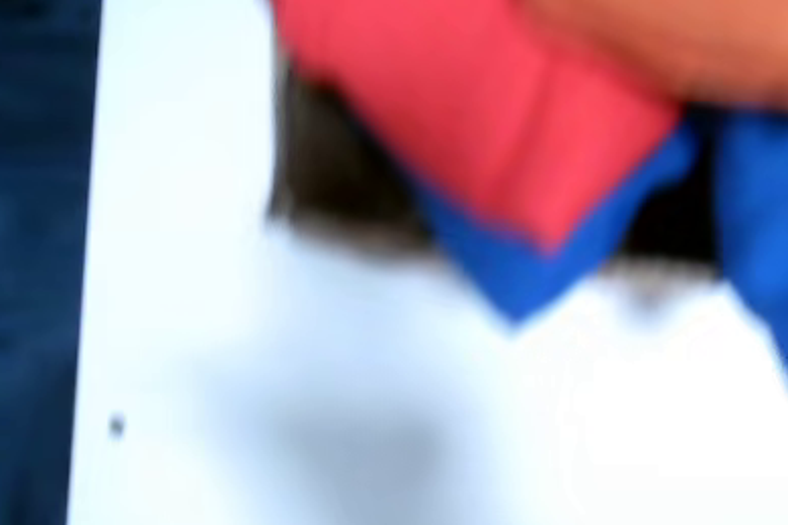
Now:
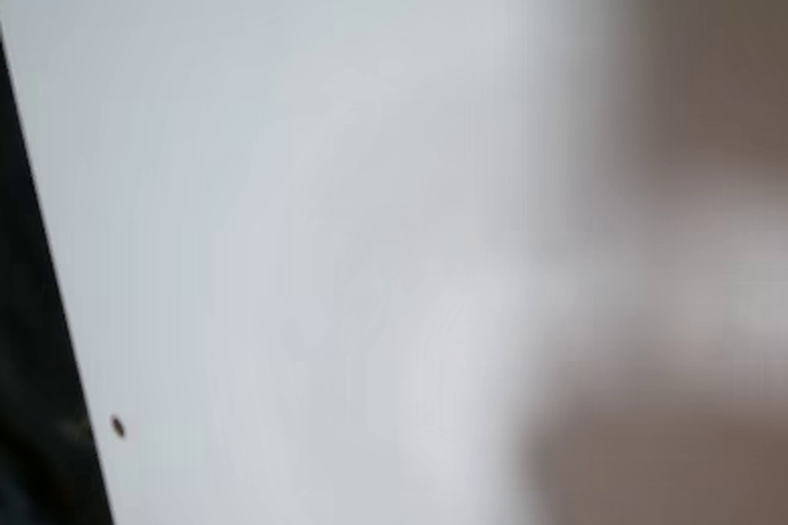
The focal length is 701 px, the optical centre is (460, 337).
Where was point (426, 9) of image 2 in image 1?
[431, 491]
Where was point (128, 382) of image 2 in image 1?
out of view
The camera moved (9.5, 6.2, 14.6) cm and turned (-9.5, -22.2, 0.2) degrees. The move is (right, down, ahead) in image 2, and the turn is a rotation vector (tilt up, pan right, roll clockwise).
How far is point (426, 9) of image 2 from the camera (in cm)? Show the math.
Match in image 1: (431, 491)
Lens distortion: small
With the camera's turn undone = (431, 491) rotated by (9.5, 22.2, -0.2) degrees = (711, 376)
Disparity in y = 376 - 9 = 367 px
Pixels from centre = 376 - 337 = 39 px
Depth = (focal length * move down - pixels from centre * move ahead) / disparity = (701 * 6.2 - 39 * 14.6) / 367 = (4346.2 - 569.4) / 367 = 3776.8 / 367 = 10.3 cm
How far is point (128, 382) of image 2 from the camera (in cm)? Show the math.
Match in image 1: out of view, so can't triangulate
Depth by eye ~ 19.4 cm
